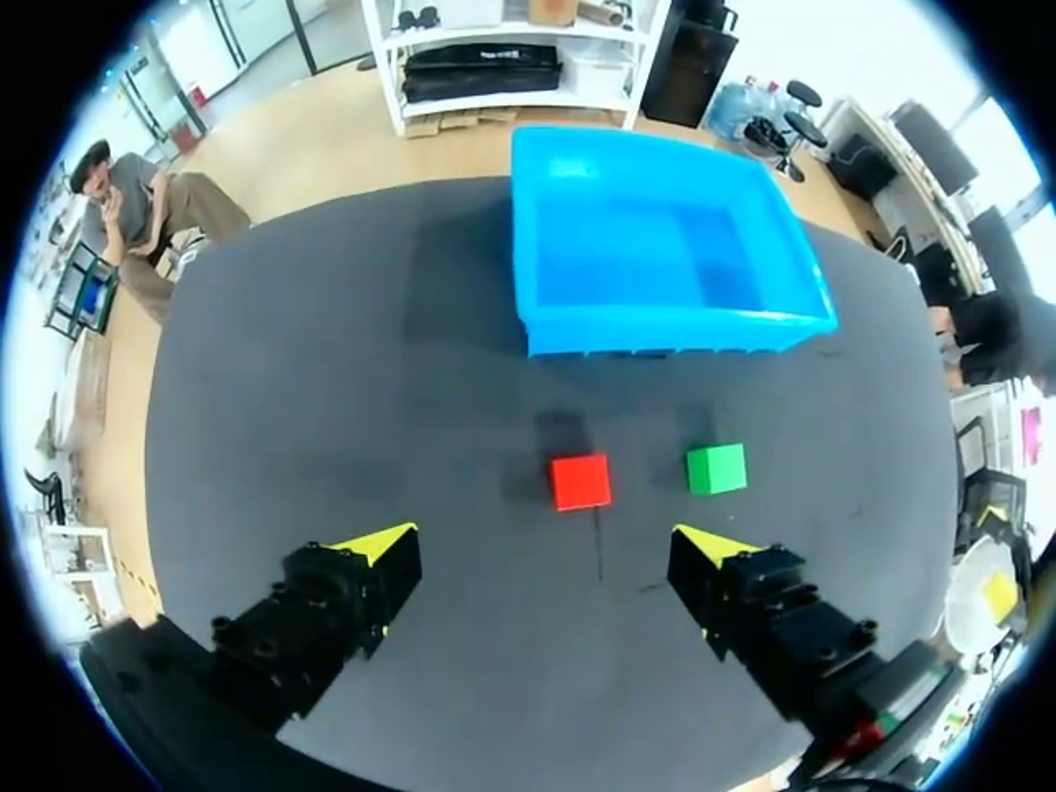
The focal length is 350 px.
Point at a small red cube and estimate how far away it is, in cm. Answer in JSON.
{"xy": [581, 477], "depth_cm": 19.0}
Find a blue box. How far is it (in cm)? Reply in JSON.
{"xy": [657, 246], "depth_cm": 25.5}
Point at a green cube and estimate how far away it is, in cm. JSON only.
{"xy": [716, 469], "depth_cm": 19.4}
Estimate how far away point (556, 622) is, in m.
0.195
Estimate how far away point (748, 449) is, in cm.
22.8
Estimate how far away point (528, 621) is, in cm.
19.4
